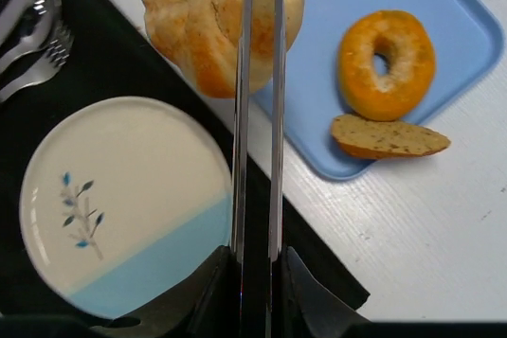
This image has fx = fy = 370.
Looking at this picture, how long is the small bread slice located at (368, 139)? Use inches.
3.8 inches
